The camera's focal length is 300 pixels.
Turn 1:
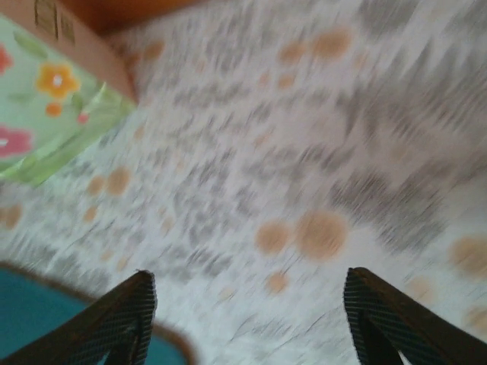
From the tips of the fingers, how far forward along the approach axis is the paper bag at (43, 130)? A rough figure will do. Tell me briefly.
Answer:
273 millimetres ahead.
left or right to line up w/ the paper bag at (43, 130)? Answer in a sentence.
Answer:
The answer is left.
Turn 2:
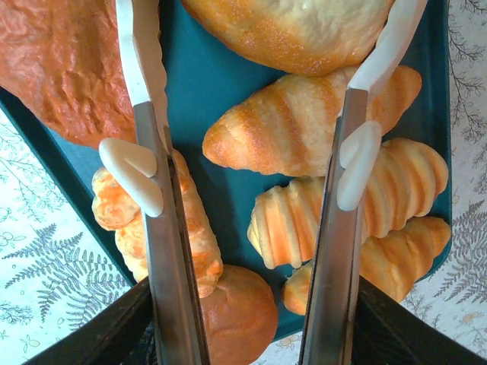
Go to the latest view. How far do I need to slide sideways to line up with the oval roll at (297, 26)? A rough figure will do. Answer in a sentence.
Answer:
That's 20 millimetres to the right.
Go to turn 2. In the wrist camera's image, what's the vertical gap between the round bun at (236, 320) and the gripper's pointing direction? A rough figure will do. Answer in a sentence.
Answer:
Offset is 113 millimetres down.
